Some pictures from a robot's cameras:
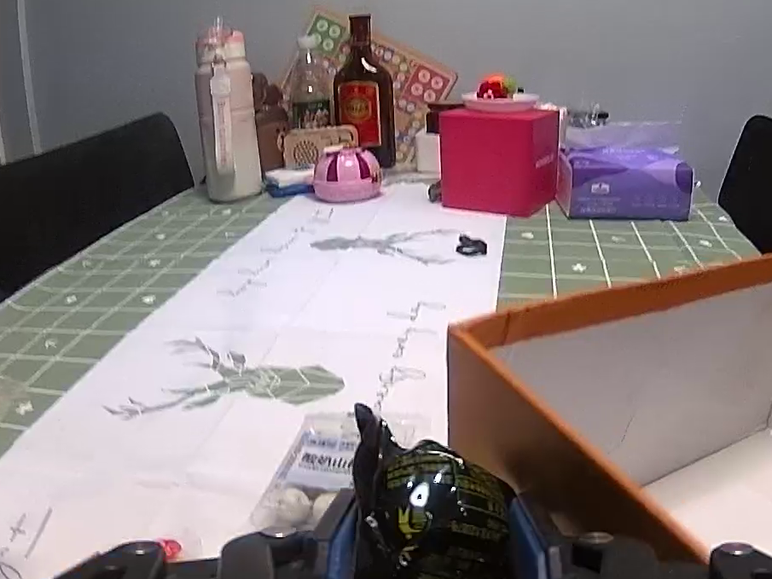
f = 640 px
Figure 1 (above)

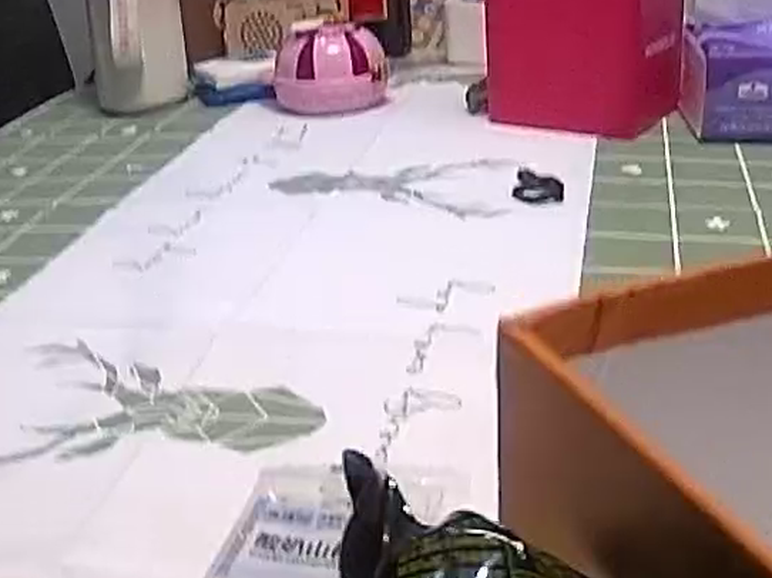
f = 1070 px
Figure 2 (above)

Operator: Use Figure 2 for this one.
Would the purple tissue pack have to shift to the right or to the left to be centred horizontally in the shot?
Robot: left
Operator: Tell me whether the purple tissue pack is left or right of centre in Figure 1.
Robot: right
